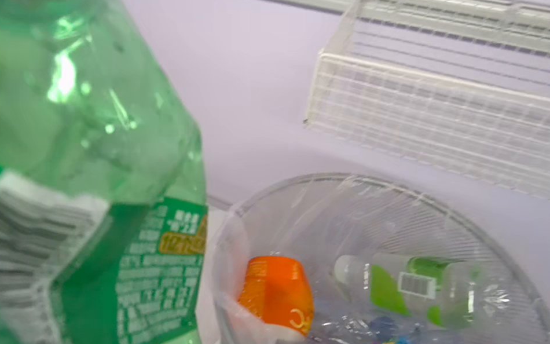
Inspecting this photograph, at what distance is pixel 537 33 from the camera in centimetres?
48.9

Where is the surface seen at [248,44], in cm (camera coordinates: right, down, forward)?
(-4.7, -17.3, 60.7)

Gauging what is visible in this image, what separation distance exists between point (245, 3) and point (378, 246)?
350 mm

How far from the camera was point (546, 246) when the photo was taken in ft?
2.10

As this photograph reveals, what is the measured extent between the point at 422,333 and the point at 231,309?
0.18 m

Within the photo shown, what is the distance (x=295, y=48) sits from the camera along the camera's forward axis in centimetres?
58.9

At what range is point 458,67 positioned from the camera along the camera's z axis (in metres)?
0.54

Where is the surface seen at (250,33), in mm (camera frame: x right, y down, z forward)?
(-43, -185, 598)

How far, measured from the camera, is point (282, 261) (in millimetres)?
425

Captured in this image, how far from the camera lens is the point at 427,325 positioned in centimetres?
38.1

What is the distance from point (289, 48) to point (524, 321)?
39.8 centimetres

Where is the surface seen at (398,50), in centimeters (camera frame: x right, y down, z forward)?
(13.6, -13.2, 54.2)

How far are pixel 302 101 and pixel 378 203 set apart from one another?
0.763 feet

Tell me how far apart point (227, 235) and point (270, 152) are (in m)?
0.35

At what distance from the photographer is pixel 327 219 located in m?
0.46

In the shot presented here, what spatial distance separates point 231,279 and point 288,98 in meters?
0.34

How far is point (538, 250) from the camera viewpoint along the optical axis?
648mm

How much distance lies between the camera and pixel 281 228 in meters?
0.44
